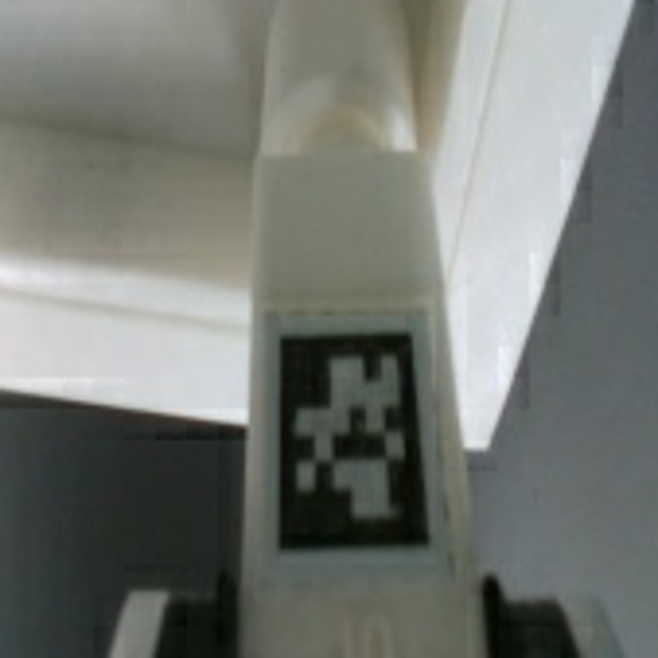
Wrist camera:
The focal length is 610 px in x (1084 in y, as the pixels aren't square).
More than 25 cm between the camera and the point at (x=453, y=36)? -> No
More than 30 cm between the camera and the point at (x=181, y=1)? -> No
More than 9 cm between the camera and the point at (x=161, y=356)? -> Yes
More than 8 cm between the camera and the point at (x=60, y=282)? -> Yes
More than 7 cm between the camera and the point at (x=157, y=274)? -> Yes
